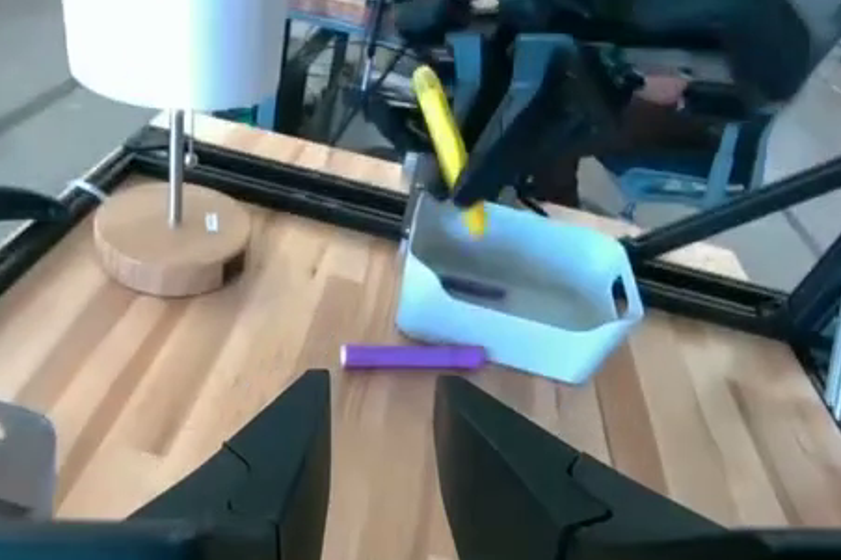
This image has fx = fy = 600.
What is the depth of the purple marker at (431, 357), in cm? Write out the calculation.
Real span: about 12.4 cm
Opposite edges: (341, 357), (486, 357)
Span in the image = 486 - 341 = 145 px
Depth = focal length * real span / span in the image = 600 * 12.4 / 145 = 51.3 cm
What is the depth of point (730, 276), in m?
0.674
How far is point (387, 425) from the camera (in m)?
0.448
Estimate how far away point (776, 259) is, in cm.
234.4
